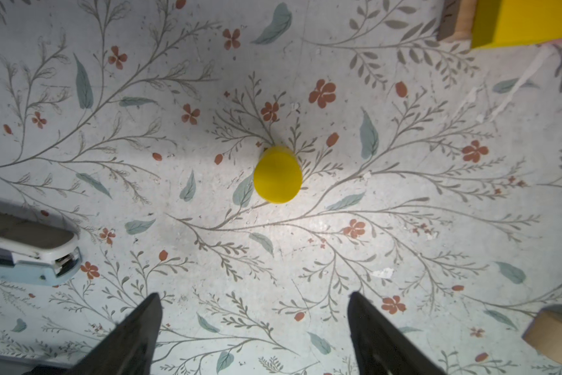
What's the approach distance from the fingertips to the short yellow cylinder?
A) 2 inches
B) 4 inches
A
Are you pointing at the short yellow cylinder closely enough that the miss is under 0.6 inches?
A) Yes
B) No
B
